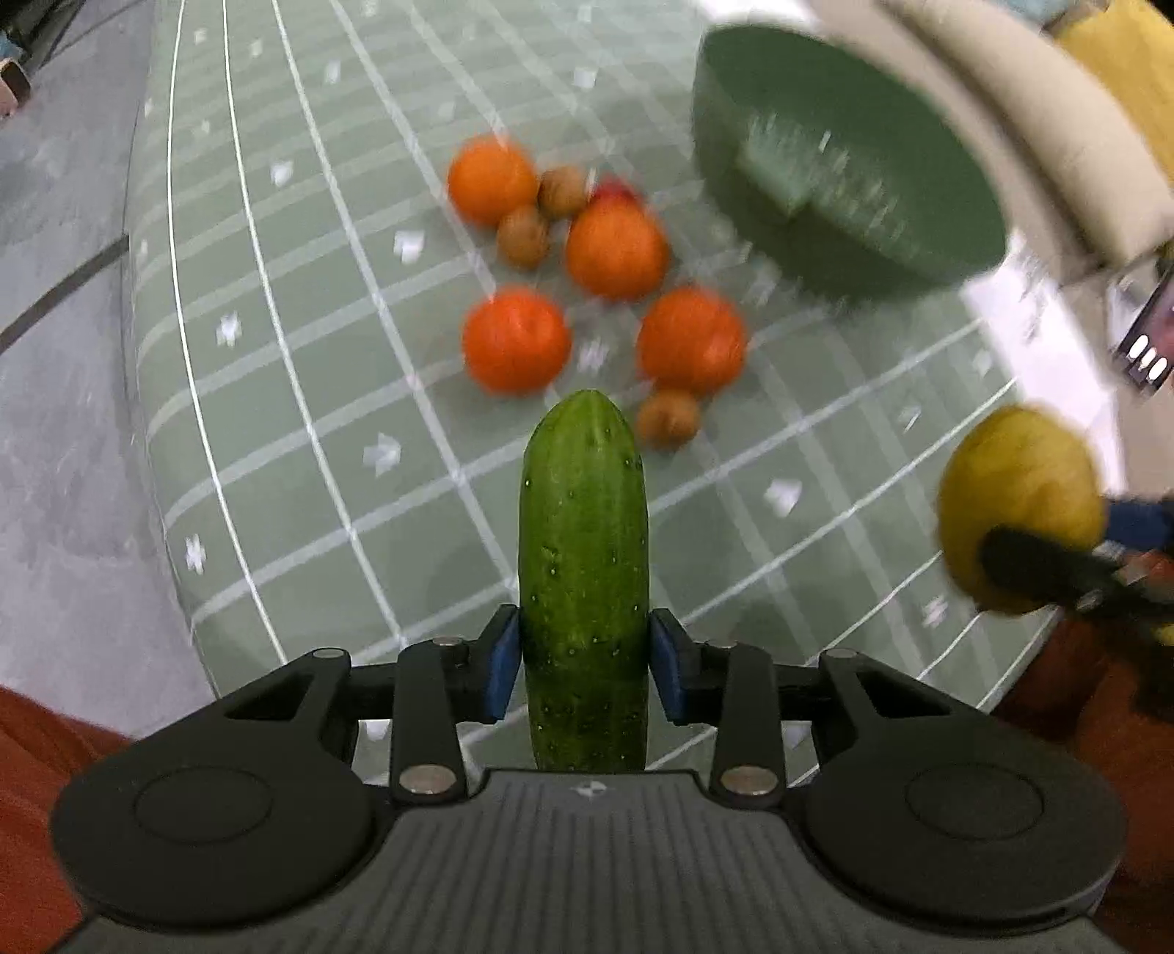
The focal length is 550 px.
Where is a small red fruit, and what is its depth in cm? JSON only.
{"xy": [615, 192], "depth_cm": 23.3}
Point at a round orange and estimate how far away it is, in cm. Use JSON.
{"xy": [616, 246], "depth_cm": 21.2}
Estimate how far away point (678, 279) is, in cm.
25.4
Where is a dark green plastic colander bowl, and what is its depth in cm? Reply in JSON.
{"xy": [844, 169], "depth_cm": 29.7}
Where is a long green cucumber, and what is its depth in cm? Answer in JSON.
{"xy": [585, 572], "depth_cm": 12.5}
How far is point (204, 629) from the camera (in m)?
0.190
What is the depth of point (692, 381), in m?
0.213
